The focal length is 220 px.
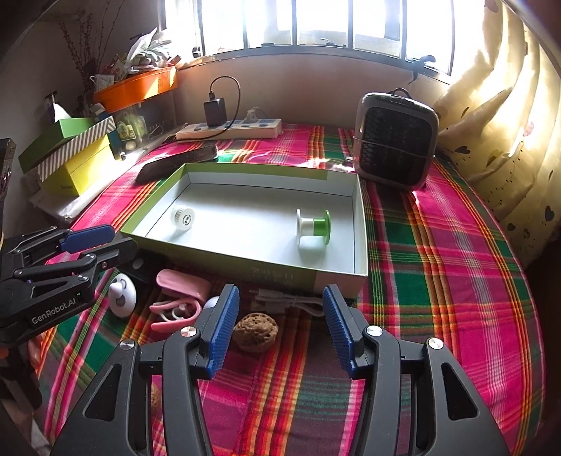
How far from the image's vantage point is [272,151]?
37.3 centimetres

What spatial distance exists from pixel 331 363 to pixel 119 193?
41.6cm

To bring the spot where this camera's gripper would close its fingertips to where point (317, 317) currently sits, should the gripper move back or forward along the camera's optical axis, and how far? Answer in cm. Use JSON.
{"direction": "forward", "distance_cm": 3.1}

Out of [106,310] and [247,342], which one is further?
[106,310]

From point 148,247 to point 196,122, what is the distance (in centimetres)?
57.9

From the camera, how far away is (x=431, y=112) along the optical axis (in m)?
0.192

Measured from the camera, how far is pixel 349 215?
240 mm

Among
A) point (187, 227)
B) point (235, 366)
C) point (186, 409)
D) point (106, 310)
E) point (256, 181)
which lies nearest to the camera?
point (186, 409)

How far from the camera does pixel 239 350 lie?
14.3 cm

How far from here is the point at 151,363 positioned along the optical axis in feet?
0.200

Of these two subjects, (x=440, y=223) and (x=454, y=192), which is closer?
(x=440, y=223)

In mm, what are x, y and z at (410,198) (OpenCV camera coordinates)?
(189, -53, 266)

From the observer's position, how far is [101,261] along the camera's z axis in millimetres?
112

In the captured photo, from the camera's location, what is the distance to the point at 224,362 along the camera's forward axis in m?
0.136

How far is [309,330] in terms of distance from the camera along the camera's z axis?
153mm

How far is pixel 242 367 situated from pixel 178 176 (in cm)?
25.4

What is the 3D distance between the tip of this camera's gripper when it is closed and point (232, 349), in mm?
63

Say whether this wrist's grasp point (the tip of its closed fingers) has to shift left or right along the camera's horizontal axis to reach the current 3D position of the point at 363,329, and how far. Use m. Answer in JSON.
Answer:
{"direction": "right", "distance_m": 0.034}

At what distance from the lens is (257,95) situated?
50.6 centimetres

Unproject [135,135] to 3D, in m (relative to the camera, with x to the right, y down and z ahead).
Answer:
(-0.412, -0.287, 0.471)

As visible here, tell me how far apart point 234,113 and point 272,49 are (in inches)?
8.90

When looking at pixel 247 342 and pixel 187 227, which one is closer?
pixel 247 342

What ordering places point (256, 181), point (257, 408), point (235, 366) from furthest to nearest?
point (256, 181)
point (235, 366)
point (257, 408)

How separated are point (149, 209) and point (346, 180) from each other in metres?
0.243

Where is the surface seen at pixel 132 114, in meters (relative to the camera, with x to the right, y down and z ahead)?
(-0.406, -0.335, 0.425)

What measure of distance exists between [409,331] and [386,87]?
533 mm

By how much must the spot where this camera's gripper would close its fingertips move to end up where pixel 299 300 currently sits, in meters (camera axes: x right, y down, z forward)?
(0.015, 0.014, 0.033)
